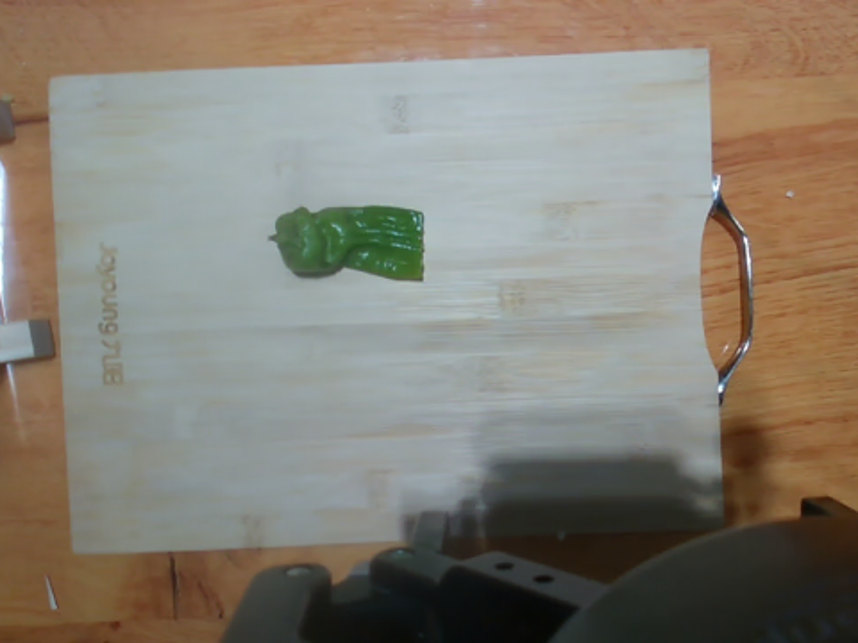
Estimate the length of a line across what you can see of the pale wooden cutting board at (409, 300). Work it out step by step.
Actual span ≈ 32.4 cm
Edge pixels: (60, 316), (698, 288)
Span in the image = √((698 - 60)² + (316 - 288)²) = 639 px
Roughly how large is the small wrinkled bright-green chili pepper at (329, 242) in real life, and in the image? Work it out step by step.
Actual span ≈ 7.0 cm
Edge pixels: (277, 242), (422, 242)
Span in the image = 422 - 277 = 145 px
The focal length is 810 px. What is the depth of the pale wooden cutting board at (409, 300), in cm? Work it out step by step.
Depth = focal length × actual span / span in the image = 810 × 32.4 / 639 = 41.1 cm
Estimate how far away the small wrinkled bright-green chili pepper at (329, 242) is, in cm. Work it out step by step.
Depth = focal length × actual span / span in the image = 810 × 7.0 / 145 = 39.1 cm
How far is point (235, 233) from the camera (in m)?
0.409
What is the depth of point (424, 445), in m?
0.413
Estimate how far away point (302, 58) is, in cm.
42.4
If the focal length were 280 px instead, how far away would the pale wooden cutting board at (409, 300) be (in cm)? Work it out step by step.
Depth = focal length × actual span / span in the image = 280 × 32.4 / 639 = 14.2 cm
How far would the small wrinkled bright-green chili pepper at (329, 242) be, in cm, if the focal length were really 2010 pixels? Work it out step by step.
Depth = focal length × actual span / span in the image = 2010 × 7.0 / 145 = 97.0 cm
